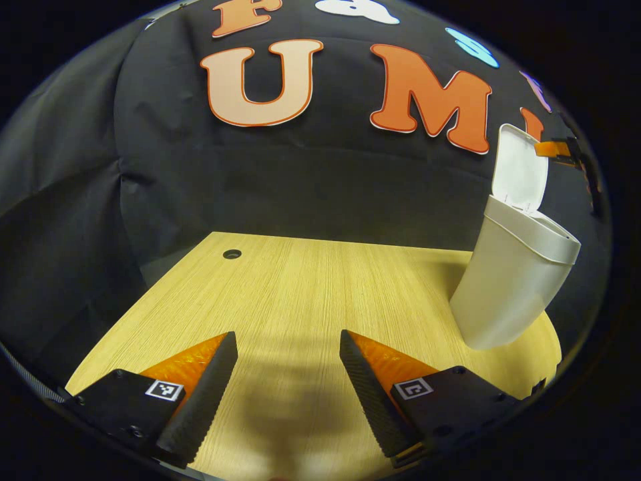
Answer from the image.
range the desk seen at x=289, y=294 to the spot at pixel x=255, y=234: 27.0 cm
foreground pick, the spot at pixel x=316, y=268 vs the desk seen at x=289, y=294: the desk seen at x=289, y=294
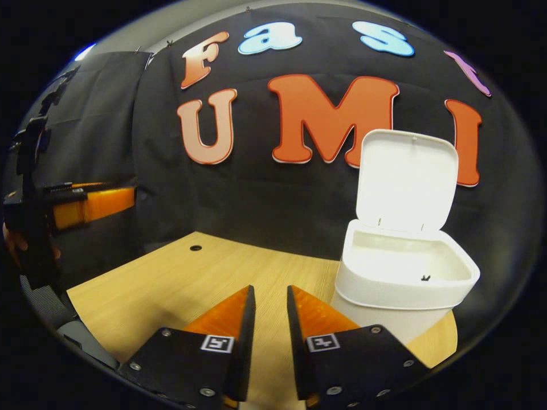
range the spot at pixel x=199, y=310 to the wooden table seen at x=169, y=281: 15.6 cm
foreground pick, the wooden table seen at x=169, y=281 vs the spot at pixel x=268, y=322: the spot at pixel x=268, y=322
